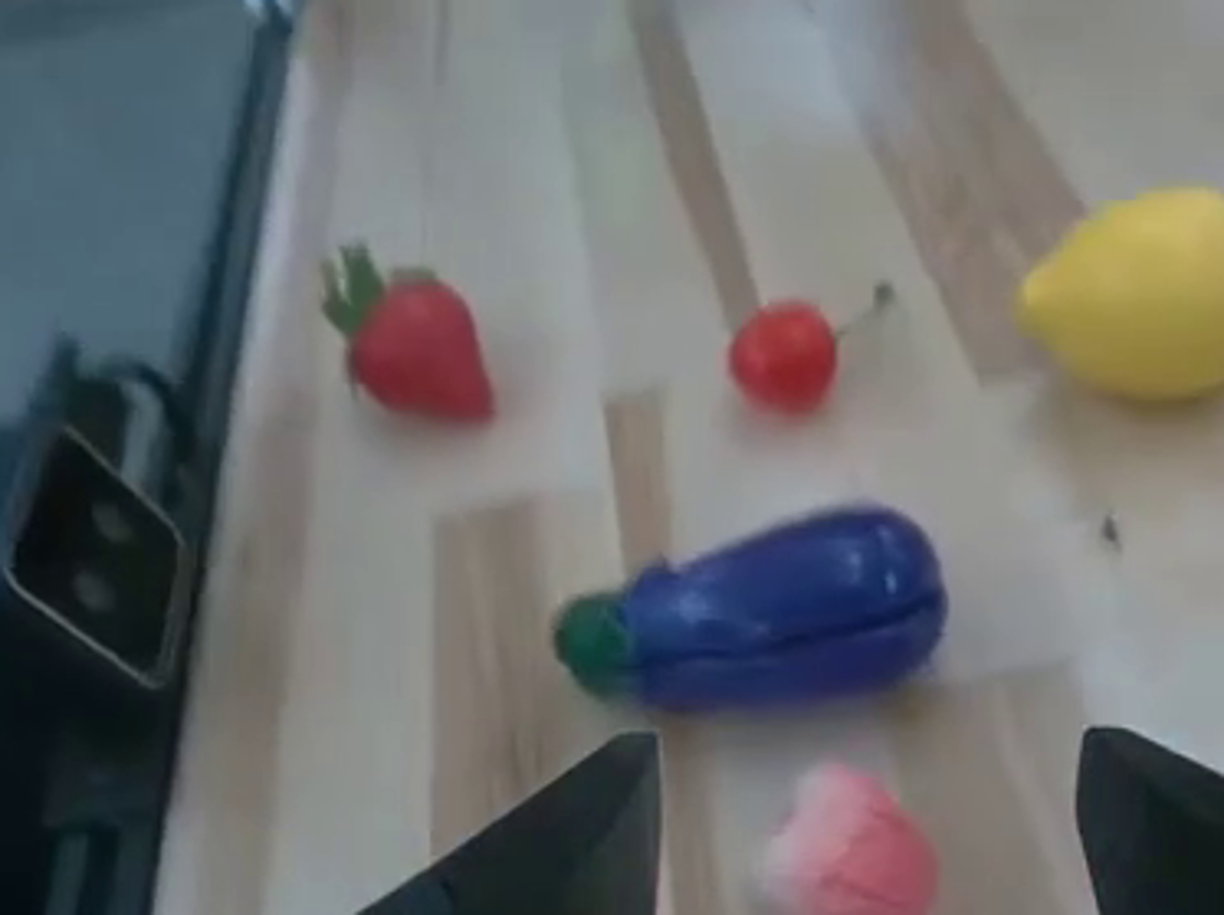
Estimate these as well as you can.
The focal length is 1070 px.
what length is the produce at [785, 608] about 2.7 inches
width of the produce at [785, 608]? about 1.2 inches
